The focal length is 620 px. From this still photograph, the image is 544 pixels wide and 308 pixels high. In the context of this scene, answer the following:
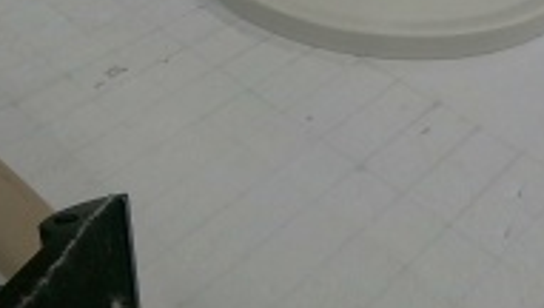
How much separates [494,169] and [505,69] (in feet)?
0.197

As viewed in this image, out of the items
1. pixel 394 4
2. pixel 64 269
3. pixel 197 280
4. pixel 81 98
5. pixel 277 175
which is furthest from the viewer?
pixel 394 4

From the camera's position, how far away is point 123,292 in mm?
96

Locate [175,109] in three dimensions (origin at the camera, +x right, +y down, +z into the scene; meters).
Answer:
(-0.037, -0.016, 0.243)

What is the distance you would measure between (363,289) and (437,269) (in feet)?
0.082

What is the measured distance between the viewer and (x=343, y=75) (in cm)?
25.6

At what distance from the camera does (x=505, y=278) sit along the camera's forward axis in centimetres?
18.6

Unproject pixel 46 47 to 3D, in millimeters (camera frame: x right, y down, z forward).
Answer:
(-95, -45, 272)

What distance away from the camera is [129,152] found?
22.7 centimetres

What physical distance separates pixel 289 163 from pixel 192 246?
0.048 metres

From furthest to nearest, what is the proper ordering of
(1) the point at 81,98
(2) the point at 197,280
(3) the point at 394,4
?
(3) the point at 394,4
(1) the point at 81,98
(2) the point at 197,280

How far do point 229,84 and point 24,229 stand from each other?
0.102m

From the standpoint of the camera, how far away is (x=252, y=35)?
27.6 cm

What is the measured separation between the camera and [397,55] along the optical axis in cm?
26.2

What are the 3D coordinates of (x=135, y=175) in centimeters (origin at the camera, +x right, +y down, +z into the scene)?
(-4.7, 0.8, 21.9)

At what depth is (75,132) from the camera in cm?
23.5

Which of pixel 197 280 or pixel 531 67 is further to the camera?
pixel 531 67

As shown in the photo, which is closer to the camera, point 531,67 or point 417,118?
point 417,118

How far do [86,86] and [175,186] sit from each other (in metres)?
0.067

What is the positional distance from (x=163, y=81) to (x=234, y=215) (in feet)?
0.250

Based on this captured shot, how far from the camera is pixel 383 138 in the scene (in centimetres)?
23.0

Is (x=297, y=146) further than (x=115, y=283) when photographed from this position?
Yes

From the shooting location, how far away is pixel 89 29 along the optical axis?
281mm
